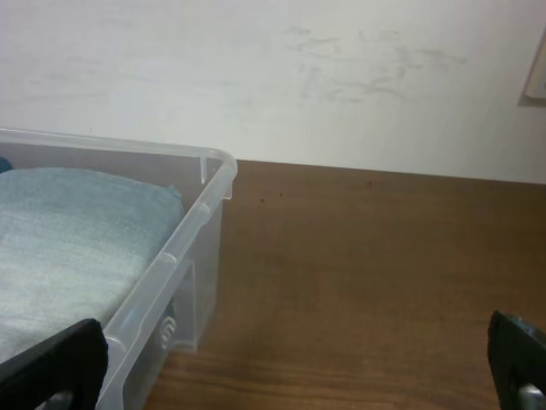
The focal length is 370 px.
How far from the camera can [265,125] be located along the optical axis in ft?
1.987

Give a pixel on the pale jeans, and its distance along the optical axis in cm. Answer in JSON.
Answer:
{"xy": [35, 240], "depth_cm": 22.0}

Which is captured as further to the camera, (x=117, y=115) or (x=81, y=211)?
(x=117, y=115)

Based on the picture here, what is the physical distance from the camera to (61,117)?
62.2 centimetres

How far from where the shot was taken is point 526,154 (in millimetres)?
591

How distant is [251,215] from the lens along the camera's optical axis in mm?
475

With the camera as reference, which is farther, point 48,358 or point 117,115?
point 117,115

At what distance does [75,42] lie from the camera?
562 millimetres

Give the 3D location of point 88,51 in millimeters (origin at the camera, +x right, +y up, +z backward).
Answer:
(-283, 234, -567)

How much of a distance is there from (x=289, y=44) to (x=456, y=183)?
0.348 m

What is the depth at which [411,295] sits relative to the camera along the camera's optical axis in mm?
360

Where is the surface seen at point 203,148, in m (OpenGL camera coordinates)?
(-0.058, 0.047, -0.307)

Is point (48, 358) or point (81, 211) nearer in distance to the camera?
point (48, 358)

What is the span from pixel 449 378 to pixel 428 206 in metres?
0.288

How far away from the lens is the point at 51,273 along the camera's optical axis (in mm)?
206

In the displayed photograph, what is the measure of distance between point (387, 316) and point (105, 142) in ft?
0.955

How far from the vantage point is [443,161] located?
24.03 inches

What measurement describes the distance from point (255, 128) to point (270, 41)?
13.5 centimetres
